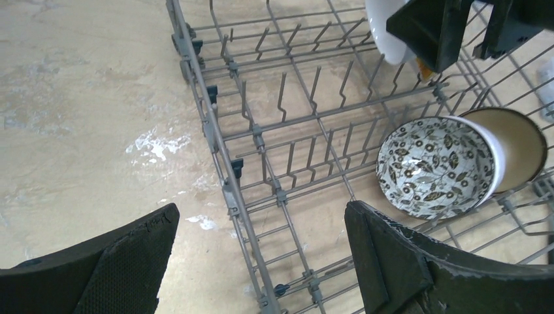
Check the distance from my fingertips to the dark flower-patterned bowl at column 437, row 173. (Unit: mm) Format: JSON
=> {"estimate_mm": 281}
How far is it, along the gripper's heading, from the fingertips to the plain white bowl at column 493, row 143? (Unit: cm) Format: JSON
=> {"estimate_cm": 11.9}
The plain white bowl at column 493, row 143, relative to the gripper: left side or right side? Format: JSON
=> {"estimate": "right"}
